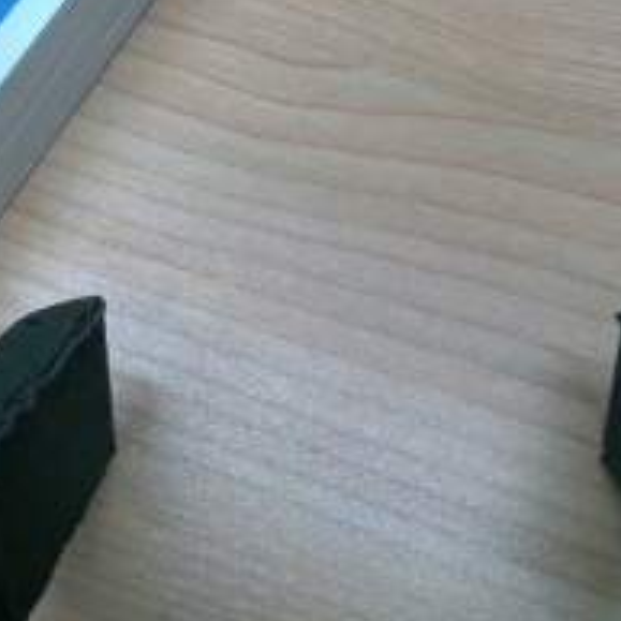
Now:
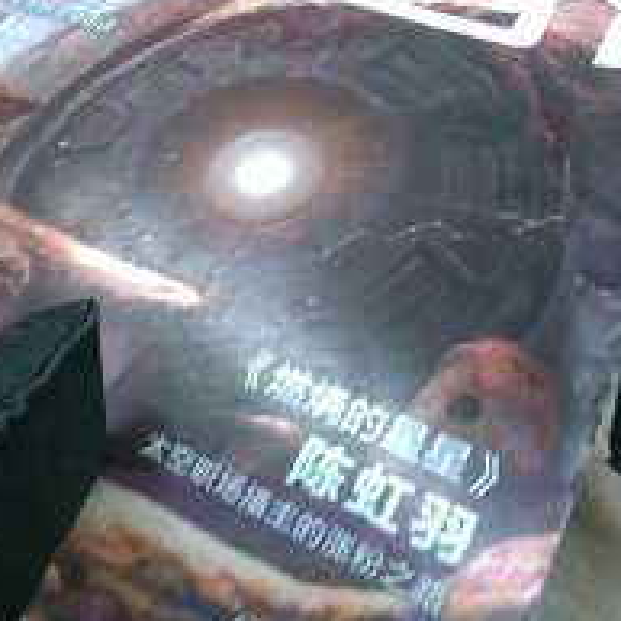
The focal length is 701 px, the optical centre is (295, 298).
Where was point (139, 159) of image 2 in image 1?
out of view
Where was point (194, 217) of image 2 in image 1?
out of view
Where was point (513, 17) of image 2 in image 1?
out of view
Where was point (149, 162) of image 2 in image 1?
out of view
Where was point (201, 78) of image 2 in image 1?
out of view
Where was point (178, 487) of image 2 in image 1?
out of view
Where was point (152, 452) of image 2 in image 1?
out of view
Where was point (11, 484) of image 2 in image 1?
on the gripper
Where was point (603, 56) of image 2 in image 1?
out of view
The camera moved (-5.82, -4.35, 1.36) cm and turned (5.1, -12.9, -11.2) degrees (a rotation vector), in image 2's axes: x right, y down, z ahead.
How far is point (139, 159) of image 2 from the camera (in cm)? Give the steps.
Same point in image 1: out of view, so can't triangulate
Estimated depth ≈ 12.3 cm
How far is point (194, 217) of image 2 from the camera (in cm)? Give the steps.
Same point in image 1: out of view, so can't triangulate
Estimated depth ≈ 11.1 cm
